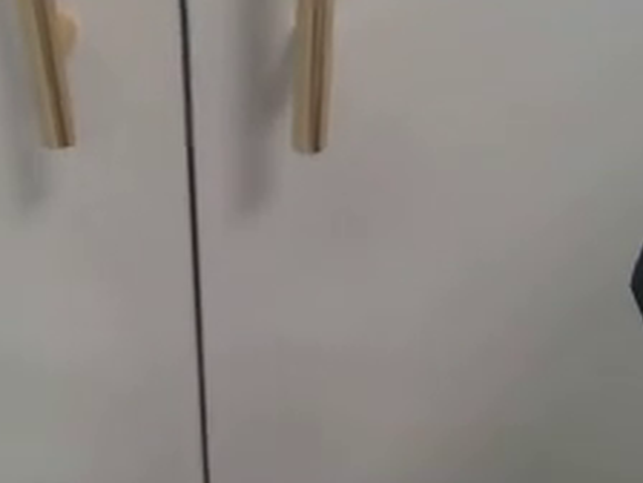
Please tell me the depth of the point at (x=53, y=122) as seen from the camera. 28 cm
How distant is the point at (x=222, y=242) from the point at (x=452, y=340)? 10 cm
For this image, determine the depth of the point at (x=245, y=372). 38 cm
The point at (x=566, y=99) further away than the point at (x=452, y=340)? Write 1 for yes and 0 for no. 0
Estimate, in the real 3D scene, the distance from the point at (x=167, y=467) to the point at (x=245, y=372). 8 cm
What depth does the camera see the point at (x=222, y=242) at? 33 cm
